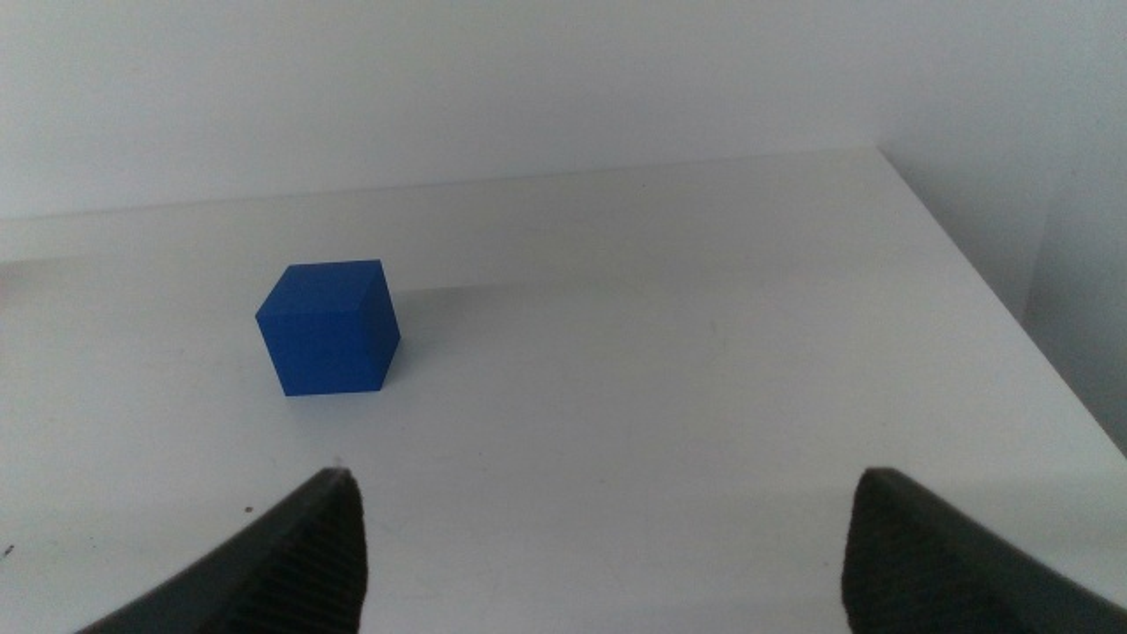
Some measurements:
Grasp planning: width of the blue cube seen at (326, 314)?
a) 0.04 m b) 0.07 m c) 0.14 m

b) 0.07 m

